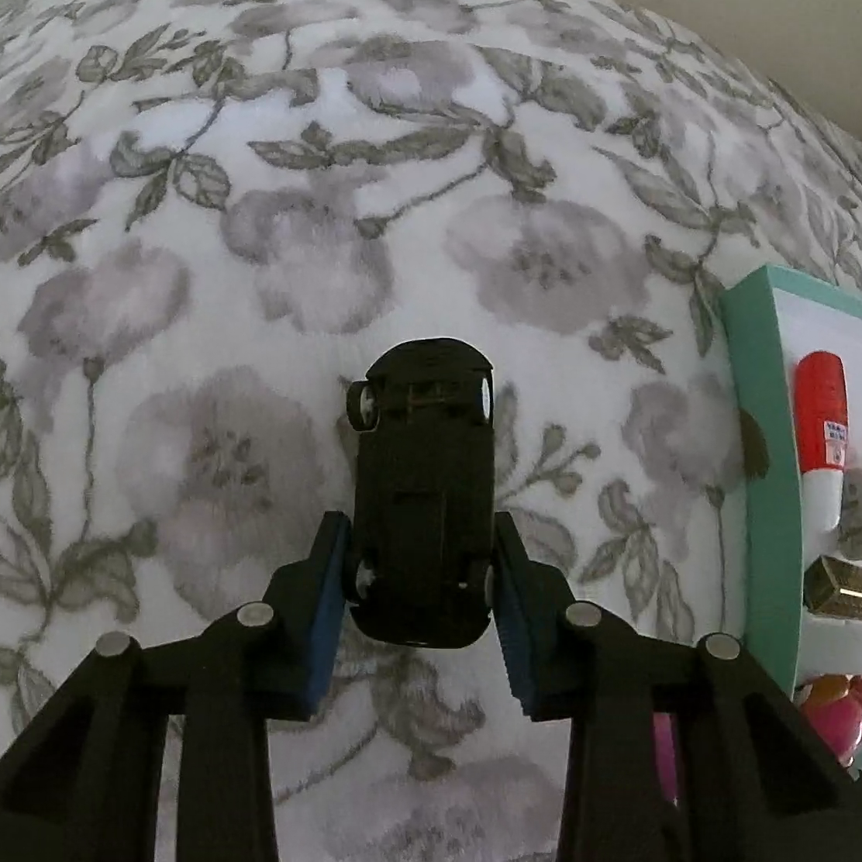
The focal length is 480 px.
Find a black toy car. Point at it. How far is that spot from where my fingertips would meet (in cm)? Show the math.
Where the fingertips would meet: at (412, 529), depth ≈ 13.1 cm
Black toy car: at (421, 549), depth ≈ 10.1 cm
Forward = object depth - fingertip depth = 10.1 - 13.1 = -3.0 cm
Right of the fingertips ≈ 0.2 cm
Down from the fingertips ≈ -0.3 cm
Total distance = sqrt(forward^2 + right^2 + down^2) = sqrt((-3.0)^2 + 0.2^2 + (-0.3)^2) = 3.0 cm
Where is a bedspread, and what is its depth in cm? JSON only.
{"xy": [106, 248], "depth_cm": 13.6}
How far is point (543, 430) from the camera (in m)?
0.14
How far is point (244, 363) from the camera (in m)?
0.13
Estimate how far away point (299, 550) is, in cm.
12.3
